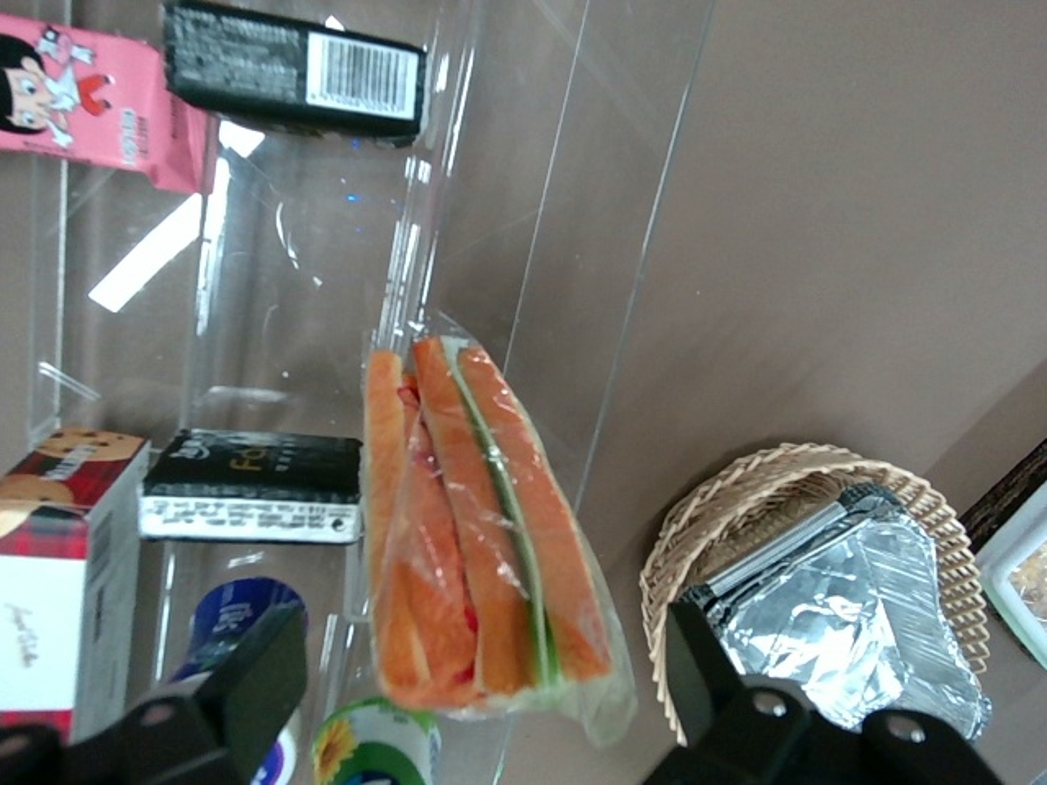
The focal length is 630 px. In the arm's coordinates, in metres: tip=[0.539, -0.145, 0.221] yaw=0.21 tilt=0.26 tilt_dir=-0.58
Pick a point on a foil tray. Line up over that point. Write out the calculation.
Foil tray: pixel (843, 596)
Where the gripper would land: (491, 609)
Offset right in the picture ≈ 0.254 m
Offset up in the picture ≈ -0.165 m (measured in the arm's xy plane; from this camera angle, the point appears above the landing spot)
Picture right, in the arm's axes = (cos(yaw), sin(yaw)) = (cos(0.21), sin(0.21)) = (0.978, 0.208)
Picture up, in the arm's axes = (-sin(yaw), cos(yaw)) = (-0.208, 0.978)
Move = offset right · picture right + offset up · picture up = 0.254 · (0.978, 0.208) + (-0.165) · (-0.208, 0.978) = (0.283, -0.109) m
Target = tip + move = (0.539, -0.145) + (0.283, -0.109) = (0.822, -0.254) m
Length of the move = √(0.283² + (-0.109)²) = 0.303 m
Lined up before moving (within 0.02 m)? 0.303 ≥ 0.02, so no
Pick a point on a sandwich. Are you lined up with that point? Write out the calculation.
Sandwich: pixel (478, 540)
Where the gripper would land: (491, 609)
Offset right in the picture ≈ -0.001 m
Offset up in the picture ≈ 0.018 m
Picture right, in the arm's axes = (cos(yaw), sin(yaw)) = (cos(0.21), sin(0.21)) = (0.978, 0.208)
Picture up, in the arm's axes = (-sin(yaw), cos(yaw)) = (-0.208, 0.978)
Move = offset right · picture right + offset up · picture up = -0.001 · (0.978, 0.208) + 0.018 · (-0.208, 0.978) = (-0.005, 0.017) m
Target = tip + move = (0.539, -0.145) + (-0.005, 0.017) = (0.534, -0.128) m
Length of the move = √((-0.005)² + 0.017²) = 0.018 m
Lined up (within 0.02 m)? 0.018 < 0.02, so yes
